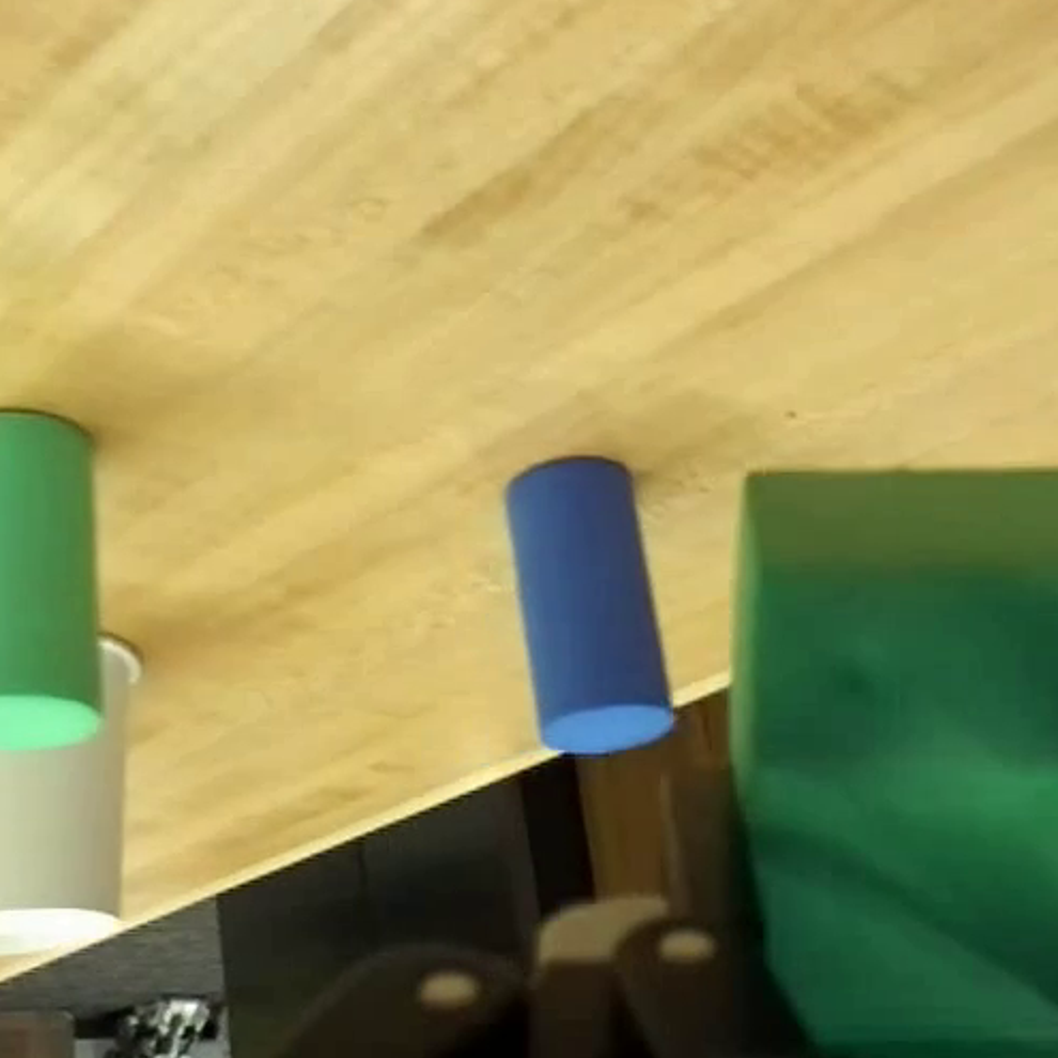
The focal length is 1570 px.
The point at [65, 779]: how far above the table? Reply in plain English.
It's 5.4 centimetres up.
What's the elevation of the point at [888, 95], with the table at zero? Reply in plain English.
Its height is 0.0 centimetres.
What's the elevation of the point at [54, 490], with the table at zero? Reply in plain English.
It's 1.9 centimetres up.
